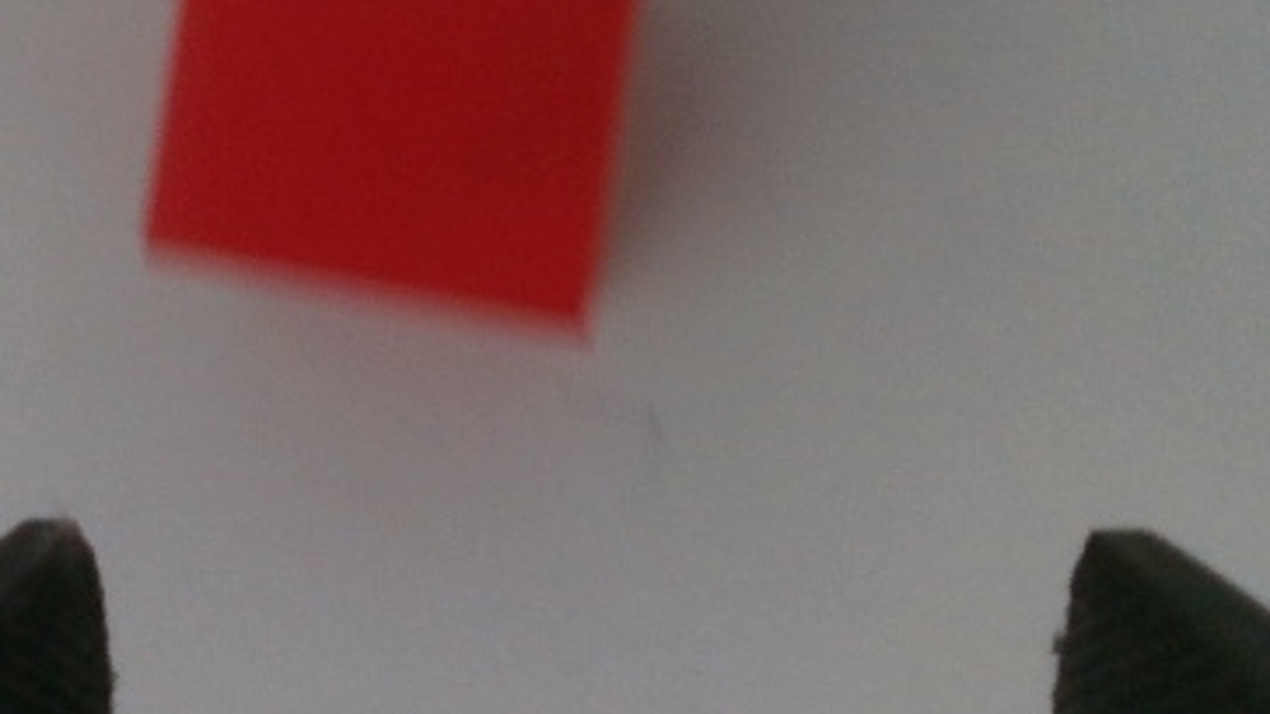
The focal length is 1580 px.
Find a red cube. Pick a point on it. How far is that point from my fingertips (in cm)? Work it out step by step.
Where the fingertips would meet: at (586, 635), depth ~ 11.9 cm
Red cube: at (407, 12), depth ~ 17.3 cm
Ahead = object depth - fingertip depth = 17.3 - 11.9 = 5.4 cm
Right of the fingertips ~ -1.6 cm
Down from the fingertips ~ -5.4 cm
Total distance = sqrt(ahead**2 + right**2 + down**2) = sqrt(5.4**2 + (-1.6)**2 + (-5.4)**2) = 7.8 cm
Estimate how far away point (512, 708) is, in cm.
22.5
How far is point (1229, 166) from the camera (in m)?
0.222
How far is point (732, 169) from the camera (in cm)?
22.4
